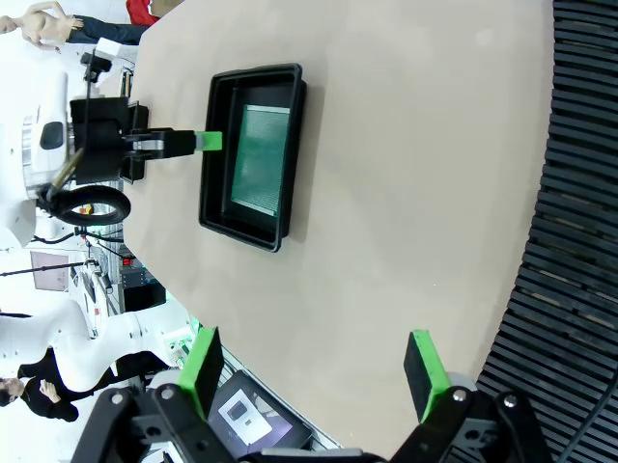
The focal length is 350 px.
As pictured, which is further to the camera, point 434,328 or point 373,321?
point 373,321

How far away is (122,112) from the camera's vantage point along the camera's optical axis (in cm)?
30.2

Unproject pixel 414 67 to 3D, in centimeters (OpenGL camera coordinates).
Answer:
(8.5, 14.0, -24.6)

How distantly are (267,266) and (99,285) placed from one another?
182.5 cm

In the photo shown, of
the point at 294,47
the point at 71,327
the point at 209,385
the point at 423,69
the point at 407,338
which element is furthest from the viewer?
the point at 71,327

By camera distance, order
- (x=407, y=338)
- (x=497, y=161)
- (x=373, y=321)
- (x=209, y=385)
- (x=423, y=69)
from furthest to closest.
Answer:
(x=373, y=321) → (x=407, y=338) → (x=423, y=69) → (x=497, y=161) → (x=209, y=385)

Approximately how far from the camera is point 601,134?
0.457 ft

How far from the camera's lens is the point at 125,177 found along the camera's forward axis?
2.516ft

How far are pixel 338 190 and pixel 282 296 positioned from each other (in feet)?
0.473

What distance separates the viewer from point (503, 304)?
21.6 cm

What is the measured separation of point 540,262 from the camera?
17.5cm

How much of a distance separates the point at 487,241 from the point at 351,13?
241 mm

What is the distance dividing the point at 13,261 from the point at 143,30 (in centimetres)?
223.1

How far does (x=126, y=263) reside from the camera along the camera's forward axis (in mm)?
1959

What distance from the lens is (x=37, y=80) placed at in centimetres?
216.9

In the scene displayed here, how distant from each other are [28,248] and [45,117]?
266.3 centimetres

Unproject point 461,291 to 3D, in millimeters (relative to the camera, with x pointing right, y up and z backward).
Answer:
(113, -38, -240)

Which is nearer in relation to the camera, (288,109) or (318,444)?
(288,109)

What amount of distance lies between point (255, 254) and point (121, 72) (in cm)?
167.3

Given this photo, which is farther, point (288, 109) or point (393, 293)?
point (288, 109)

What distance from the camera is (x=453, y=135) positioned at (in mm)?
232

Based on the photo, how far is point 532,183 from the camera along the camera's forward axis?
0.637 feet

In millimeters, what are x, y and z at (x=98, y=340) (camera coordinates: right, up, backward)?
(-525, -248, -728)
